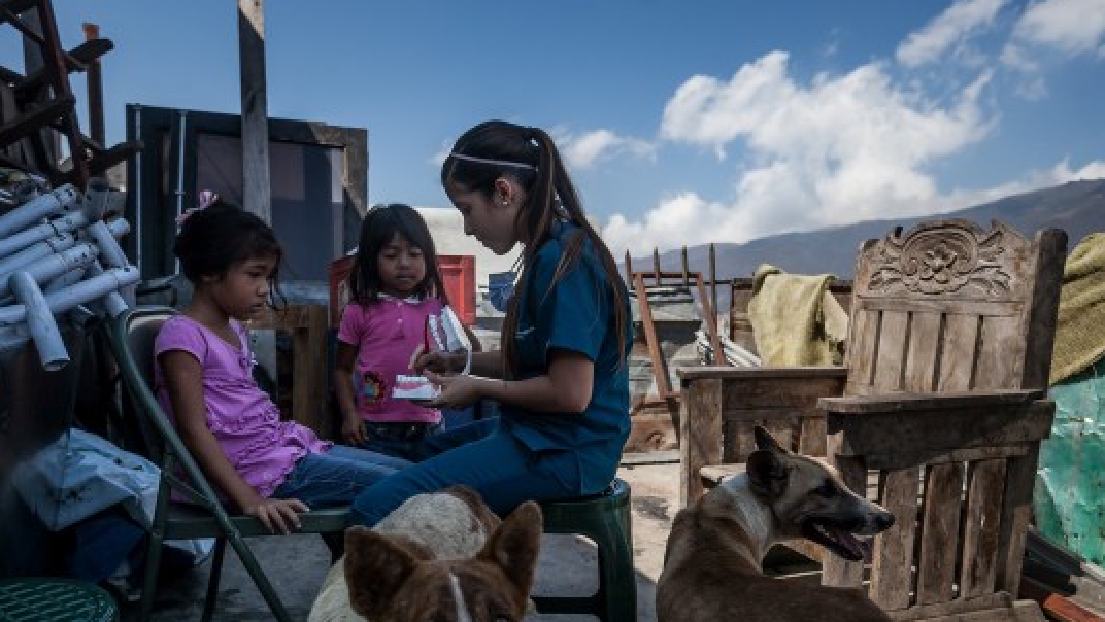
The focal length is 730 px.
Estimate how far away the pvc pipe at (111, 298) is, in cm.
292.6
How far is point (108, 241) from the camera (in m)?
3.29
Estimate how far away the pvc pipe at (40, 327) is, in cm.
231.8
